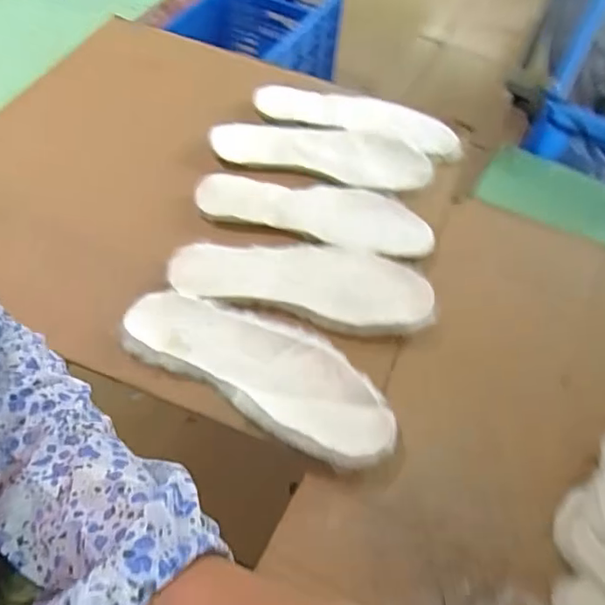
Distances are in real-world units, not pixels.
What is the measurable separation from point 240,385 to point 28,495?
29.8 cm

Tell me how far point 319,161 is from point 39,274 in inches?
14.13

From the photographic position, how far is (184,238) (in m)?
0.634

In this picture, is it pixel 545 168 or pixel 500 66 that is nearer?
pixel 545 168

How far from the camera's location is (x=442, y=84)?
1.930 meters

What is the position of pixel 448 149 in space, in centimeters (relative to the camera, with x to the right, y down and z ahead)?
(19.5, -20.5, 74.9)

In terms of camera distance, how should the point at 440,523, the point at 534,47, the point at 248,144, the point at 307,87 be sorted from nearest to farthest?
the point at 440,523, the point at 248,144, the point at 307,87, the point at 534,47

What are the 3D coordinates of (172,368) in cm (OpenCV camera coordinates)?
(-12.6, 6.4, 54.5)

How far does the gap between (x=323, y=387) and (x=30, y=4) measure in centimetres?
82.7

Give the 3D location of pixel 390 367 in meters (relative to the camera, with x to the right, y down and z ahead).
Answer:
(0.090, 0.067, 0.575)

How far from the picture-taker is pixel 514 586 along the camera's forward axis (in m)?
0.458

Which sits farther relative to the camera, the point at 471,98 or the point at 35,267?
the point at 471,98

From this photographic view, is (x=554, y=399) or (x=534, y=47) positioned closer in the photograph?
(x=554, y=399)

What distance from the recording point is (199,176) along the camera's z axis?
26.62 inches

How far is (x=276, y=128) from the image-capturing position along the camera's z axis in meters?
0.746

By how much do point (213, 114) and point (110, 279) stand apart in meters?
0.279

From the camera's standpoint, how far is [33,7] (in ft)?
2.999

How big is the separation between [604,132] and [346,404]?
526 millimetres

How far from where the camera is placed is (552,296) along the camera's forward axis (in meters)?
0.621

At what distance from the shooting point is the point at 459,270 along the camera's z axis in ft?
2.103

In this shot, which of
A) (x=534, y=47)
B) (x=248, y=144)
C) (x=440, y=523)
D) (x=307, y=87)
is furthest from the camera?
(x=534, y=47)

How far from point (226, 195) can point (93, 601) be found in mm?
527

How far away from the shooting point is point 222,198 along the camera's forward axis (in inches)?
26.27
